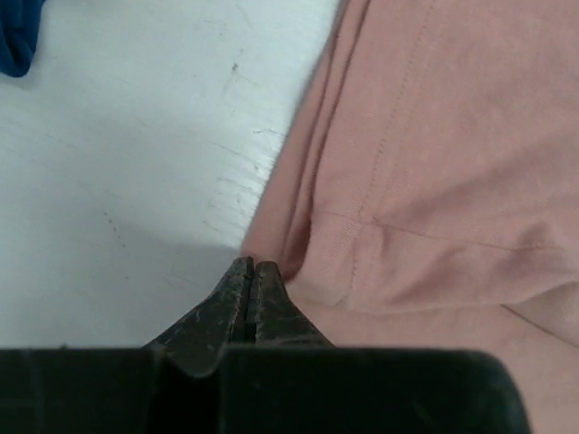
Tell me how far into the scene the rose-brown shirt seen at (476, 167) sits, measured from the camera.
[A] 9.1 centimetres
[B] 31.0 centimetres
[C] 16.8 centimetres
Answer: C
i need the depth for point (9, 339)
[A] 14.8 centimetres
[B] 22.4 centimetres
Answer: A
So which is further, the bare white worktop seen at (140, 142) or point (188, 328)?
[A] point (188, 328)
[B] the bare white worktop seen at (140, 142)
Answer: B
how far away is point (9, 339) from the bare white worktop seen at (140, 142)
[A] 4.5 centimetres
[B] 7.7 centimetres
[C] 12.9 centimetres
Answer: B
What's the camera depth reading for point (407, 156)?
[A] 10.4 centimetres
[B] 6.6 centimetres
[C] 16.4 centimetres
Answer: C
Compute the depth of point (137, 164) in camera coordinates.
[A] 15.2 centimetres
[B] 30.4 centimetres
[C] 7.6 centimetres
[D] 60.9 centimetres
Answer: A
Please verify whether the lens is less than 23 centimetres from point (566, 53).
[A] No
[B] Yes
Answer: B
What is the Euclidean distance between point (341, 83) and the rose-brown shirt seen at (476, 167)?
[A] 0.7 centimetres
[B] 1.4 centimetres
[C] 5.6 centimetres
[D] 2.8 centimetres
Answer: C
